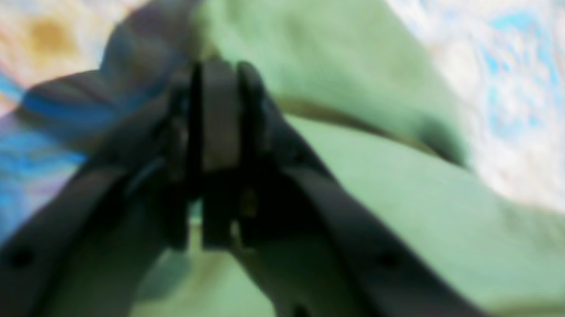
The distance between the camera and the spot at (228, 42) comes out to 0.16 m.
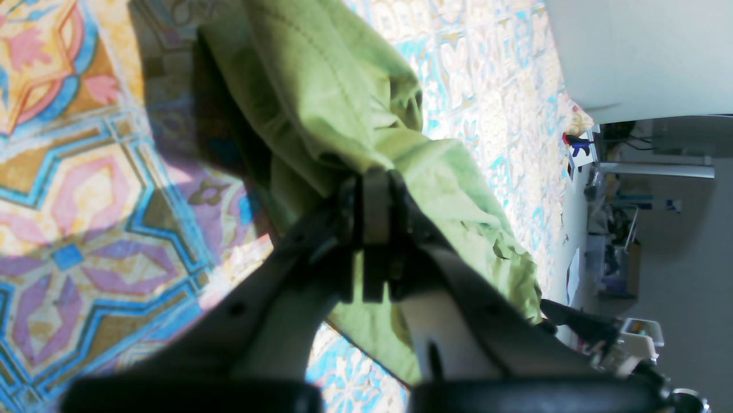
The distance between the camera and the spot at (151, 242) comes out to 0.14 m.
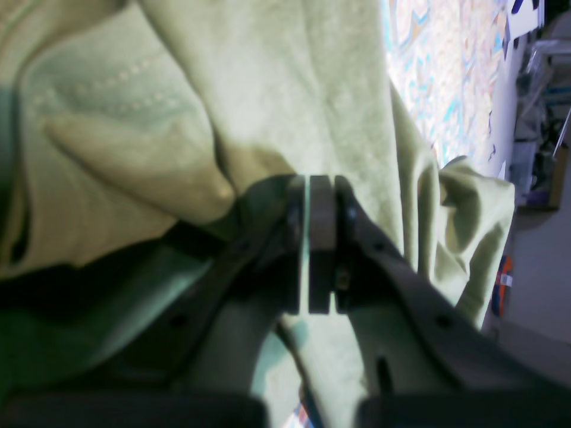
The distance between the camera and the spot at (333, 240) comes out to 0.09 m.
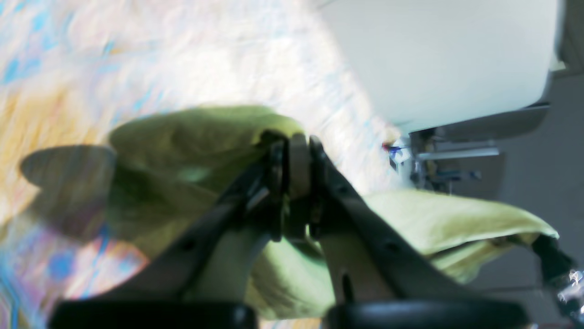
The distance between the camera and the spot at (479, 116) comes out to 0.85 m.
